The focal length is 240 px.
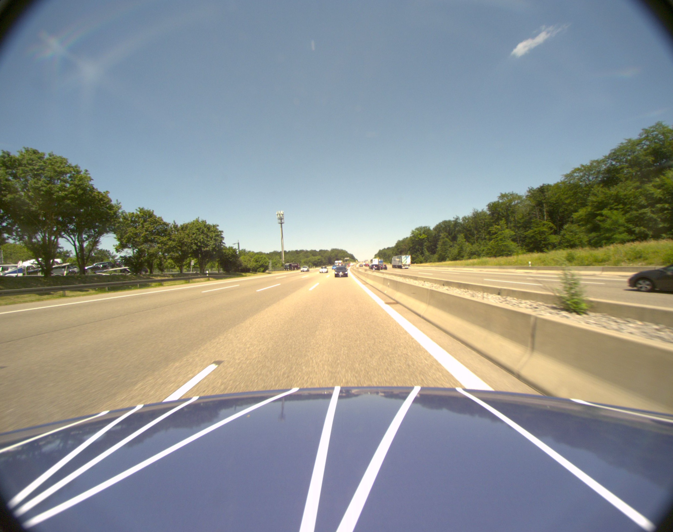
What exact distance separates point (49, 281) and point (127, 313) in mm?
20017

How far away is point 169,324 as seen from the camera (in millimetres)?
7264

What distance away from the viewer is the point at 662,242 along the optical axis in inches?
1036

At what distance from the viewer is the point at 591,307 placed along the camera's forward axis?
8011mm

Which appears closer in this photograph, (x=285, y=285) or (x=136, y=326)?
(x=136, y=326)

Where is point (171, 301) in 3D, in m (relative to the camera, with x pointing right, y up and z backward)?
(-8.68, -1.72, -12.32)

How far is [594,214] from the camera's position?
36.3 metres

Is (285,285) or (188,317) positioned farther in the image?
(285,285)

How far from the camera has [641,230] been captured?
30.8 m

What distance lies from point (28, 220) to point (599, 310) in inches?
1419

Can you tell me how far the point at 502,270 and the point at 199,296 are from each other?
1526 inches

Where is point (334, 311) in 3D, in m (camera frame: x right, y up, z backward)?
(-0.12, -1.57, -8.72)

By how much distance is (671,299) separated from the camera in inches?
371

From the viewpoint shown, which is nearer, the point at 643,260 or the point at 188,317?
the point at 188,317

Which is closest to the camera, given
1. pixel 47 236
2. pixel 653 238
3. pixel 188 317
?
pixel 188 317

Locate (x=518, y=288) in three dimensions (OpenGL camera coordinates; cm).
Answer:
(1084, -119, -1416)

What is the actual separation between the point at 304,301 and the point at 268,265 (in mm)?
63841

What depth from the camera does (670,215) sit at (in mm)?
29396

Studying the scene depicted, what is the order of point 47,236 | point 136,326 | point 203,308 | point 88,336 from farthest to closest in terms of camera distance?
point 47,236 → point 203,308 → point 136,326 → point 88,336

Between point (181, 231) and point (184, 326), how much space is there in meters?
39.7

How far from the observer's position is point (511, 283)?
1765cm

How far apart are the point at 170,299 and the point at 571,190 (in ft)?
307

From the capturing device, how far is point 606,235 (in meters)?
33.2
